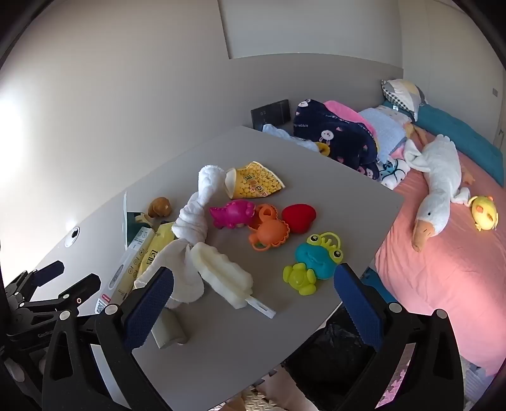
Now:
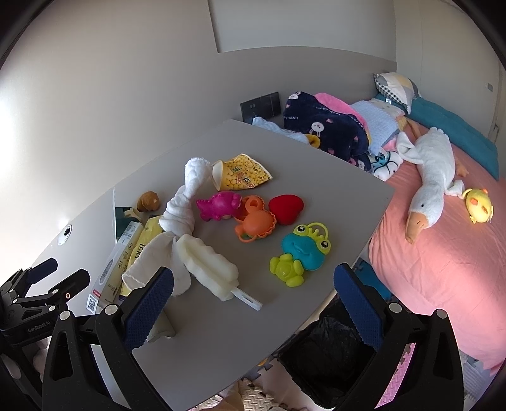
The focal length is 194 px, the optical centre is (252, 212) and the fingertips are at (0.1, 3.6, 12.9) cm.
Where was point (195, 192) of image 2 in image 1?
[209, 200]
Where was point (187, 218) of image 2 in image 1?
[201, 225]
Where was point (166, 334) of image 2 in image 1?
[179, 340]
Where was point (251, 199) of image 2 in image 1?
[265, 207]
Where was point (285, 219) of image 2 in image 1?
[298, 228]
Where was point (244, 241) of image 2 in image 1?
[258, 250]
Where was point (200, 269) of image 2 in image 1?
[215, 277]
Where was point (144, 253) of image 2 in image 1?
[157, 260]
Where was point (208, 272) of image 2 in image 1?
[223, 280]
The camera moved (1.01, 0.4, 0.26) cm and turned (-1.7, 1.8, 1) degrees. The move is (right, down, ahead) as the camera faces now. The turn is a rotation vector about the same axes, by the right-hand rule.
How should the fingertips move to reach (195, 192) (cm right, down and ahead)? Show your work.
In image 1: (209, 200)
Lens distortion: small
Without the rotation = (209, 200) rotated by (1.7, -1.8, -1) degrees = (202, 195)
Shift in x = 202 - 195 = 7 px, too small to triangulate
Depth ≈ 25.7 cm
Right of the camera ≈ -7.9 cm
Down from the camera ≈ -2.8 cm
From the fingertips = (right, down, depth) - fingertips = (-7.9, -2.8, 25.7) - (0.1, 3.6, 12.9) = (-8.0, -6.4, 12.8) cm
Would closing now pinch that exact spot? no
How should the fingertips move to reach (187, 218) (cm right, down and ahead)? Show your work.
In image 1: (201, 225)
Lens distortion: small
Without the rotation = (201, 225) rotated by (1.7, -1.8, -1) degrees = (195, 220)
Shift in x = 195 - 187 = 8 px, too small to triangulate
Depth ≈ 25.4 cm
Right of the camera ≈ -8.9 cm
Down from the camera ≈ 0.8 cm
From the fingertips = (right, down, depth) - fingertips = (-8.9, 0.8, 25.4) - (0.1, 3.6, 12.9) = (-9.0, -2.8, 12.5) cm
Would closing now pinch that exact spot? no
